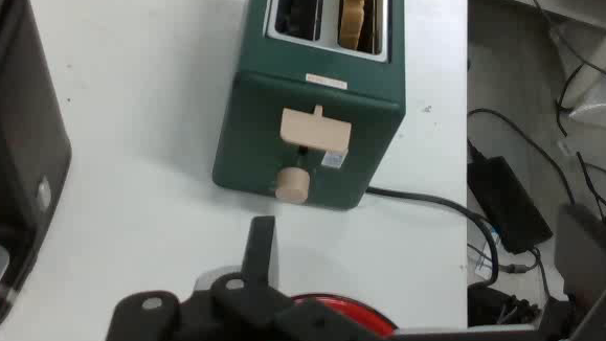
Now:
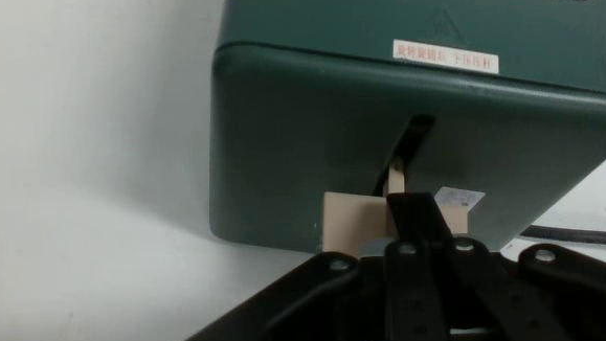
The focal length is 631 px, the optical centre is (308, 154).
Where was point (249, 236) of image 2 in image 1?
[233, 183]
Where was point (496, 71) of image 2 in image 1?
[345, 88]
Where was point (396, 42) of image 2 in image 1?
[307, 74]
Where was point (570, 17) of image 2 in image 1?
[379, 70]
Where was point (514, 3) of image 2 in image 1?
[356, 63]
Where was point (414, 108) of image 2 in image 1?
[314, 101]
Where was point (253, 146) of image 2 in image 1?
[244, 120]
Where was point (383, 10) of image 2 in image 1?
[302, 62]
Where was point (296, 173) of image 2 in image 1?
[263, 136]
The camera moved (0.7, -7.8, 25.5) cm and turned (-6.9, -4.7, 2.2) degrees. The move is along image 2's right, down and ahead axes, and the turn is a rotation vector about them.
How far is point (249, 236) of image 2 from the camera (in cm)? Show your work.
Match in image 1: (233, 183)
Lens distortion: small
Without the rotation = (233, 183) rotated by (6.9, 4.7, -2.2) degrees = (285, 109)
Shift in y = 109 - 236 = -127 px
Pixels from centre = 109 - 154 = -45 px
Depth = (focal length * move down - pixels from centre * move ahead) / shift = (631 * (-7.8) - (-45) * 25.5) / (-127) = (-4921.8 - (-1147.5)) / (-127) = -3774.3 / (-127) = 29.7 cm
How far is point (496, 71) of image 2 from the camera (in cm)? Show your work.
Match in image 1: (345, 88)
Lens distortion: small
Without the rotation = (345, 88) rotated by (6.9, 4.7, -2.2) degrees = (395, 6)
Shift in x = 395 - 496 = -101 px
Pixels from centre = 395 - 308 = 87 px
Depth = (focal length * move right - pixels from centre * move ahead) / shift = (631 * 0.7 - 87 * 25.5) / (-101) = (441.7 - 2218.5) / (-101) = -1776.8 / (-101) = 17.6 cm
